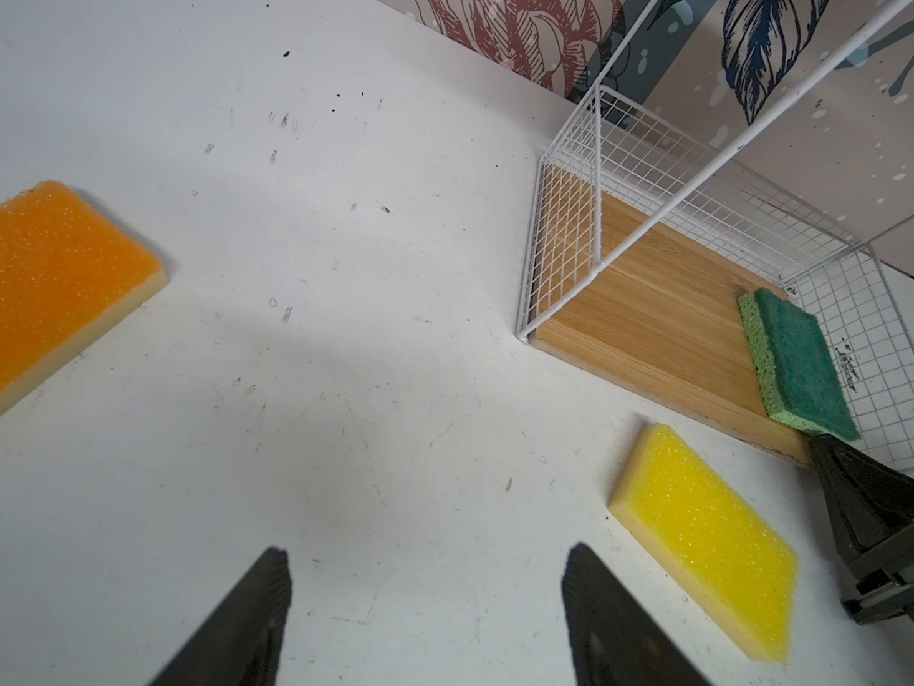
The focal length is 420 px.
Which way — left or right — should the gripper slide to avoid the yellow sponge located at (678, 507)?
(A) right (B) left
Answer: (B) left
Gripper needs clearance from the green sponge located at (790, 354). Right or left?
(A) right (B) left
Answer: (B) left
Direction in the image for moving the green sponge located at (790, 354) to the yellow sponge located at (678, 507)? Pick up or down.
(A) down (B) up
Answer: (A) down
